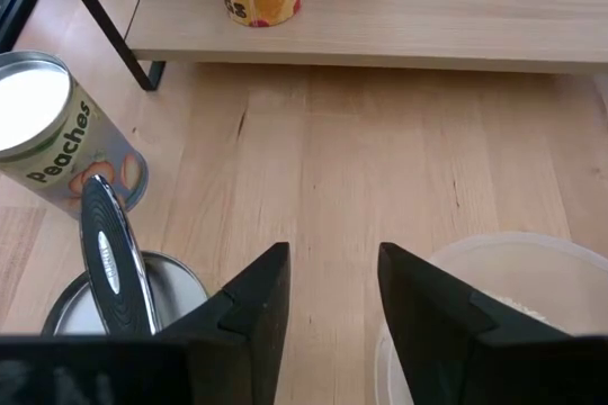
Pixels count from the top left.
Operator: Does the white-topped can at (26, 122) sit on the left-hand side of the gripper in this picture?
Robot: yes
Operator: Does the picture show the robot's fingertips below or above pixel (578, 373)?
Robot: above
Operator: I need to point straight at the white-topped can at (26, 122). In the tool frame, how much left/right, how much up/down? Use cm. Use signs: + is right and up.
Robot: -15.5, 3.0
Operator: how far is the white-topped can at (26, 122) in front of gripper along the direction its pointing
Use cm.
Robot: 9.1
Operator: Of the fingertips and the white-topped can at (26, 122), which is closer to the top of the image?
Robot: the white-topped can at (26, 122)
